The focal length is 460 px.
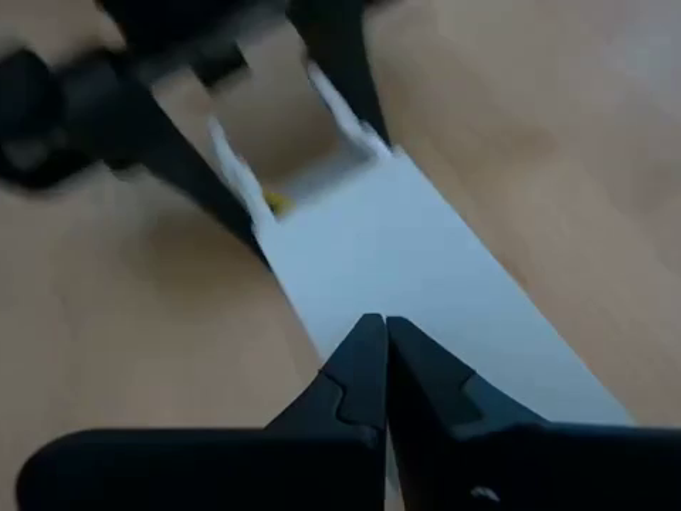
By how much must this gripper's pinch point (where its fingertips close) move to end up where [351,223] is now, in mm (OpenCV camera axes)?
(-6, -27, 5)

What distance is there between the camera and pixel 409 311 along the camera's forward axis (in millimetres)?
100

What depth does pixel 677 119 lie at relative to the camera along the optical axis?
16.3cm

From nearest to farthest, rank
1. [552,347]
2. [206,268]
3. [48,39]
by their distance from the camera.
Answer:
[552,347] < [206,268] < [48,39]

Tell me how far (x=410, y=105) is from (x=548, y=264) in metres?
0.08

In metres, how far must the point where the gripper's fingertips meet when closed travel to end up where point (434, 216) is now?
0.03

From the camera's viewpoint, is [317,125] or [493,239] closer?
[493,239]

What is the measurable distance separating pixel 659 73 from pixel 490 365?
0.15 m

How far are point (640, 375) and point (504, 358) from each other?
6.7 cm

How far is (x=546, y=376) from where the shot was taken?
91 millimetres

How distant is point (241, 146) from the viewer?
19.4cm

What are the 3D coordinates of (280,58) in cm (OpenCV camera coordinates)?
(-2.8, -9.0, 21.1)

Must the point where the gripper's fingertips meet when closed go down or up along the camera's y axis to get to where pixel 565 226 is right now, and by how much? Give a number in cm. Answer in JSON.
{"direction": "up", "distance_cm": 2.8}

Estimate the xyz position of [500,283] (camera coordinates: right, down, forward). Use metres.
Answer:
(0.035, 0.006, 0.102)

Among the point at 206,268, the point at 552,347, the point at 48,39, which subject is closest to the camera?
the point at 552,347

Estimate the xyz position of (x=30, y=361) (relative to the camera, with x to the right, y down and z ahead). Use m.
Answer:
(-0.116, 0.039, 0.169)

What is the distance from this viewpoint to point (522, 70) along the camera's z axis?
0.18 m

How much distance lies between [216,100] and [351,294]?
14.2 centimetres

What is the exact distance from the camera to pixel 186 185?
149 mm

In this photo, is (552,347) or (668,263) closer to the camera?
(552,347)

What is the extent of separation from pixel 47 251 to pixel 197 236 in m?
0.07

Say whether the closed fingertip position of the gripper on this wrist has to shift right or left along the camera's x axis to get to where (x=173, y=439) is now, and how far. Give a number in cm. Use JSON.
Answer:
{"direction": "left", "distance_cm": 2.2}

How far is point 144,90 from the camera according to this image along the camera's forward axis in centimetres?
14.3

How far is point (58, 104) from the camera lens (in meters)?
0.13

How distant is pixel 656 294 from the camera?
5.51 inches

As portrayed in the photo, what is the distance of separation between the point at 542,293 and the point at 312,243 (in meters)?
0.08

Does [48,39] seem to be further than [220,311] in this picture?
Yes
